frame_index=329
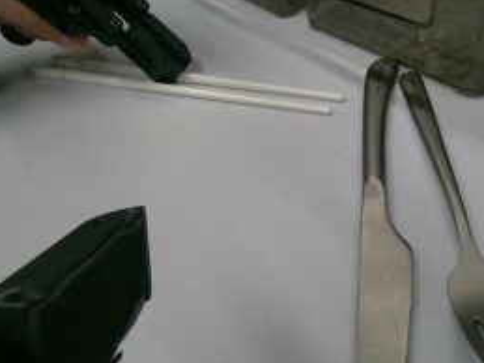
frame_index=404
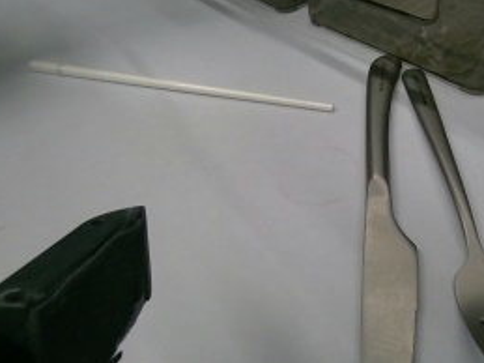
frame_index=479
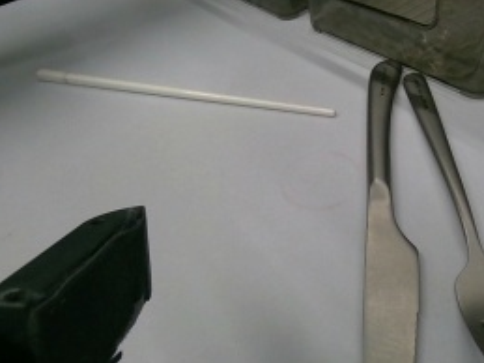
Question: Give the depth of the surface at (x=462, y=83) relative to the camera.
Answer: 20.9 centimeters

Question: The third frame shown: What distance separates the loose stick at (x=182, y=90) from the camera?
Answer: 28.3 centimeters

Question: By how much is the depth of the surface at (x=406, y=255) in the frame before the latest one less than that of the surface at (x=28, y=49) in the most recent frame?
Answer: 24.7 centimeters

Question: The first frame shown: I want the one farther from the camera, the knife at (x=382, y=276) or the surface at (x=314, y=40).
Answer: the surface at (x=314, y=40)

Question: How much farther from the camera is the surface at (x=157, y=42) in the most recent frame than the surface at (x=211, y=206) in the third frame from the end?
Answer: 14.6 centimeters

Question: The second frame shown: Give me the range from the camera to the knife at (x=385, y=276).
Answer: 14.9 centimeters

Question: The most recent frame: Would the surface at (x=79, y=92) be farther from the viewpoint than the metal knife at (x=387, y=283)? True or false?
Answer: true

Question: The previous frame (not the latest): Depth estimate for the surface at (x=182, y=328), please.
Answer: 15.8 centimeters

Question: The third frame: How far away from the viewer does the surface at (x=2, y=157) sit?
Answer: 28.1 centimeters

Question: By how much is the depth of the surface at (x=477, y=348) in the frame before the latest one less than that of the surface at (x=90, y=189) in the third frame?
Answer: 11.2 centimeters

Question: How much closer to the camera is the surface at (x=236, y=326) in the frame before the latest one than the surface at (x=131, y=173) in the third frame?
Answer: 8.5 centimeters

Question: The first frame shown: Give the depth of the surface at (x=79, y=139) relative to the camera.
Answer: 27.2 centimeters

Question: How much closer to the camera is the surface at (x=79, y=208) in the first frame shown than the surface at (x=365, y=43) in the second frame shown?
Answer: 3.4 centimeters

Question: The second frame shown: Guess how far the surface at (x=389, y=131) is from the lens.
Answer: 20.3 centimeters

